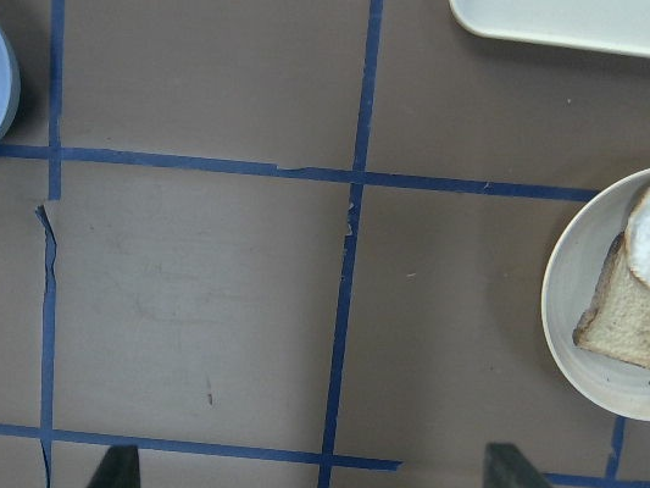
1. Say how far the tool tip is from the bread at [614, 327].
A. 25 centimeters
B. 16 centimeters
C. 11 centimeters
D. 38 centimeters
D
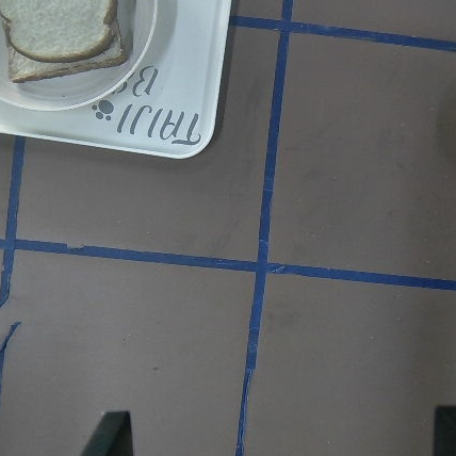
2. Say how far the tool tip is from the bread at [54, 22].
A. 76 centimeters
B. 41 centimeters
B
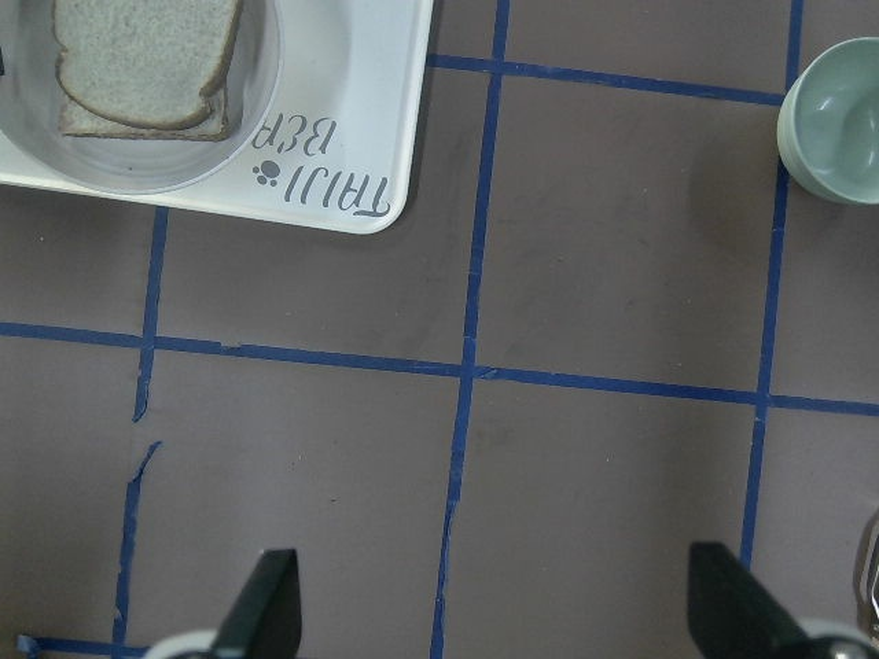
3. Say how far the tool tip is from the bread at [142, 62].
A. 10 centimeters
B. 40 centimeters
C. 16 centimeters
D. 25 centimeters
B
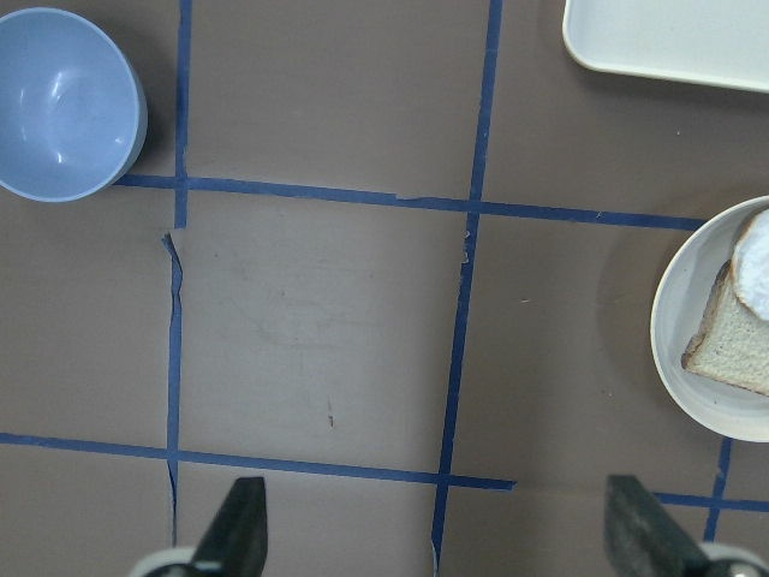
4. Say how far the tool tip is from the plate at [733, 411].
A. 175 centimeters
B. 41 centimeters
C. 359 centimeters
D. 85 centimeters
B
